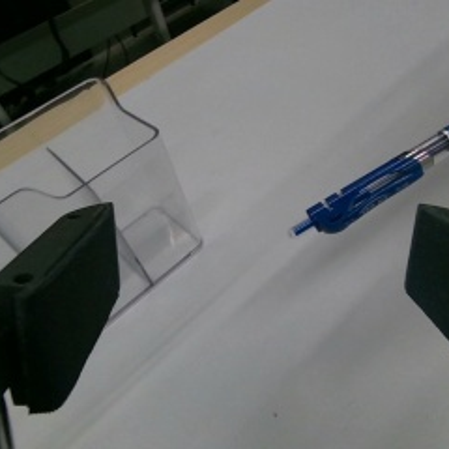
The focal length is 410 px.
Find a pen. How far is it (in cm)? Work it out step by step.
Pixel: (332, 214)
Edges: (393, 157), (410, 185)
Size in the image = √((410 - 393)² + (185 - 157)²) = 33 px
Actual size ≈ 1.3 cm
Distance from the camera = focal length · actual size / size in the image = 410 · 1.3 / 33 = 16.2 cm
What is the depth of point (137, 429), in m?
0.192
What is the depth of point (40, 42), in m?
1.468
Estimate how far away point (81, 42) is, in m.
1.579
